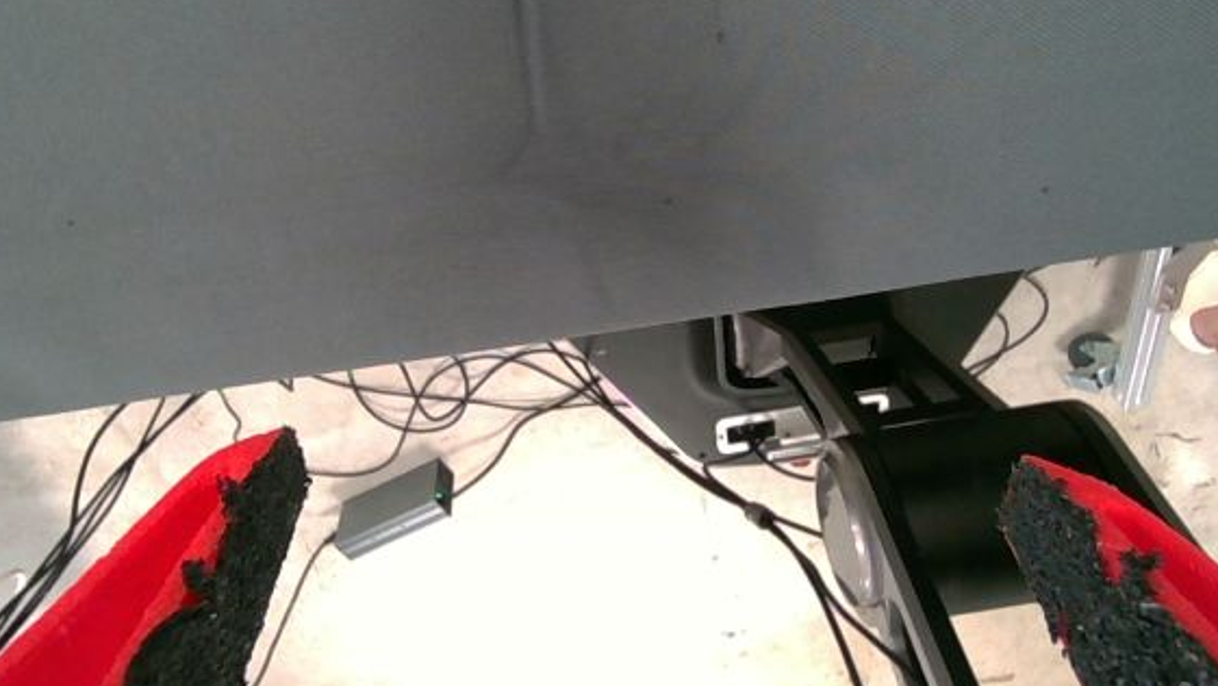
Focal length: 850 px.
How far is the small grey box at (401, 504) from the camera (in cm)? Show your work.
Physical span ≈ 22.4 cm
Endpoints: (335, 535), (452, 482)
Apparent span = √((452 − 335)² + (535 − 482)²) = 128 px
Distance from the camera = focal length × physical span / apparent span = 850 × 22.4 / 128 = 148.8 cm
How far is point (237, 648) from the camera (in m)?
0.081
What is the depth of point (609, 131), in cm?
21.7
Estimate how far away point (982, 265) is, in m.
0.247
